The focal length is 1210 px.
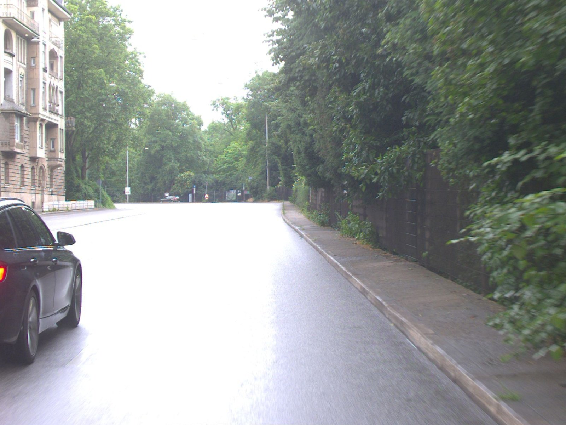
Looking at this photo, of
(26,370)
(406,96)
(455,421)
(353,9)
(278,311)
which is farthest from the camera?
(406,96)

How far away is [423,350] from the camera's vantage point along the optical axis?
1176 cm

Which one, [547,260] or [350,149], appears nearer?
[547,260]

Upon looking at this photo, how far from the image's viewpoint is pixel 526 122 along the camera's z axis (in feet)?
35.5

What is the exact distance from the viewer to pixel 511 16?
1029cm

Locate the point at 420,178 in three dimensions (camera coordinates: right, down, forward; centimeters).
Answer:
(235, -57, 2071)

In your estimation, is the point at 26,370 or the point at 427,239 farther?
the point at 427,239

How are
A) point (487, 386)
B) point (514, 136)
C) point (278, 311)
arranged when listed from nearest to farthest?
1. point (487, 386)
2. point (514, 136)
3. point (278, 311)

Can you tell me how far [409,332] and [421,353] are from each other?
1242 millimetres

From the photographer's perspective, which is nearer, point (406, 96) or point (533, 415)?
point (533, 415)

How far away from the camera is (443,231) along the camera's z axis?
755 inches

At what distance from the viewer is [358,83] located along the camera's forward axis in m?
22.9

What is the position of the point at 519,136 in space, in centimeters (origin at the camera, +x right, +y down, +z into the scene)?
(227, -72, 1169)

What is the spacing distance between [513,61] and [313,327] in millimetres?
5282

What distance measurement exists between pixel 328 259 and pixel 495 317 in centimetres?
1370

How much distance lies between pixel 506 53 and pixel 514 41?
33 cm

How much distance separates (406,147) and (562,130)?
11.9 meters

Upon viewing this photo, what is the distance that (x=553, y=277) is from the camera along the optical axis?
34.9ft

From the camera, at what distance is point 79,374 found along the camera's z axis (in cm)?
1008

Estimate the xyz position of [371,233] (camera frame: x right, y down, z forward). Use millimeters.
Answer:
(2087, 486, 28730)

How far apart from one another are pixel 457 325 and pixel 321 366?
2276 millimetres

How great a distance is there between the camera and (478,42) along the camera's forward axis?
1016 centimetres

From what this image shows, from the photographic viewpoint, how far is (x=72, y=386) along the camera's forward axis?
936cm
